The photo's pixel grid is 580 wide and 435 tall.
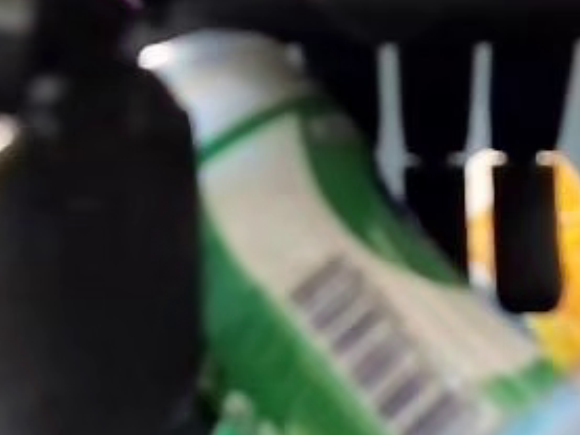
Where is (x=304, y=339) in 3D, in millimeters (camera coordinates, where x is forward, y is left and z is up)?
(83, -2, -16)

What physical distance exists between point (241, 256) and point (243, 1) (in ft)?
0.108

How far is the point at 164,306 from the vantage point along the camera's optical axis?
7.8 cm

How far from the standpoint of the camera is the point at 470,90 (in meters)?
0.125

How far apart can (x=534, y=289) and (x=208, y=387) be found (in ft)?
0.223

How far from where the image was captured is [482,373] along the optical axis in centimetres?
8.3

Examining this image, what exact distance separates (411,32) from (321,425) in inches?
2.04

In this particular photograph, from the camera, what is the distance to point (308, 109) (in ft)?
0.305

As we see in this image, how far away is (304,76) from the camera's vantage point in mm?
96

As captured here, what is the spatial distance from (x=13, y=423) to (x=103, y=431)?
1.1 centimetres

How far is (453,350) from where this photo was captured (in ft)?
0.275

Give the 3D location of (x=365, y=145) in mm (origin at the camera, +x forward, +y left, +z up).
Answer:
(99, -12, 12)

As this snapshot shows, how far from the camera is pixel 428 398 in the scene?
0.272ft

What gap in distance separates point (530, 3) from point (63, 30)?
1.82 inches

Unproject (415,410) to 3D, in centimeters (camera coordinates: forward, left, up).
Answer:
(8.3, -1.7, -2.6)

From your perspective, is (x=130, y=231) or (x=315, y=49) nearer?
(x=130, y=231)

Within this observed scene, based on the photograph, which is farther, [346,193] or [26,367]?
[346,193]

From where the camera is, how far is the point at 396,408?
0.083 metres

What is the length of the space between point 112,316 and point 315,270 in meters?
0.025

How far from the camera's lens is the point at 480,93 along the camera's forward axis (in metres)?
0.128

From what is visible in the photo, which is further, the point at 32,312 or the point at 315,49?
the point at 315,49
